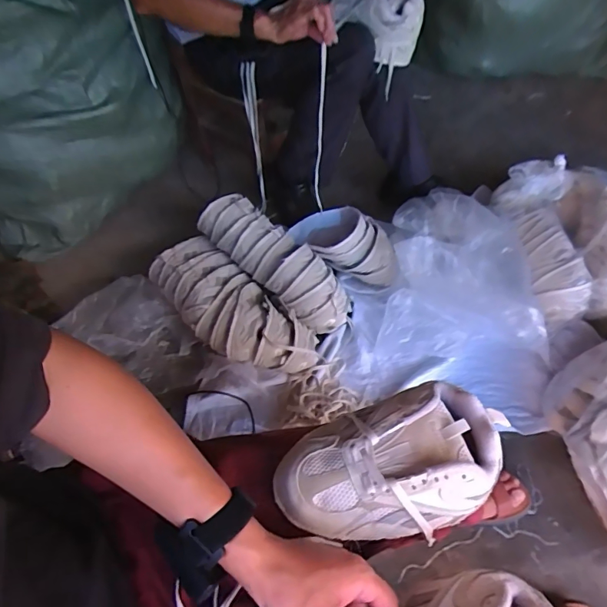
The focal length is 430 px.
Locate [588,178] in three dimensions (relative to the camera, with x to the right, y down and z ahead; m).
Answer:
(0.677, -0.296, 1.029)

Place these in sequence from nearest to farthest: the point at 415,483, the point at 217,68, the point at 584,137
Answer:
the point at 415,483, the point at 217,68, the point at 584,137

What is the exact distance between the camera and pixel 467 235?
0.990 m

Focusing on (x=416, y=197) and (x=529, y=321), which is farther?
(x=416, y=197)

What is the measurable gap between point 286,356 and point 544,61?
1326 mm

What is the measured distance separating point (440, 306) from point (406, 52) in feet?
1.690

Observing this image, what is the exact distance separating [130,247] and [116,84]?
396 mm

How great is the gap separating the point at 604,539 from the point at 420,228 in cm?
69.5

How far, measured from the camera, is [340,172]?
1.246 metres

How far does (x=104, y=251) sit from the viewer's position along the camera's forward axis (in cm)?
114.1

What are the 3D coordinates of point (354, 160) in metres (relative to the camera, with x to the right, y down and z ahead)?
(0.143, -0.400, 1.217)

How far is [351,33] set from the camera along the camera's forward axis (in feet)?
2.585

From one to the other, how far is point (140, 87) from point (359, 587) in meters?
1.053

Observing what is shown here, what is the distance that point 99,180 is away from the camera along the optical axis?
1.070 meters

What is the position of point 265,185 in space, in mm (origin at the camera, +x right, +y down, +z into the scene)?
(-102, -316, 1164)

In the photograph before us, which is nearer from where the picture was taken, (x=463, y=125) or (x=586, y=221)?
(x=586, y=221)

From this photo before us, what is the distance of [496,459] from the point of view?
1.332 ft

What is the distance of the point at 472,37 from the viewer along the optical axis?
131.1cm

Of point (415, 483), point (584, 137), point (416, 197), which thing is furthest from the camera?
point (584, 137)

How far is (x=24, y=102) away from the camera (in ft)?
2.926

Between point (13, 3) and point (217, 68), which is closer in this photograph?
point (13, 3)

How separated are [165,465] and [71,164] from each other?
93.0 centimetres

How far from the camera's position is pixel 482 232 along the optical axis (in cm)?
93.8
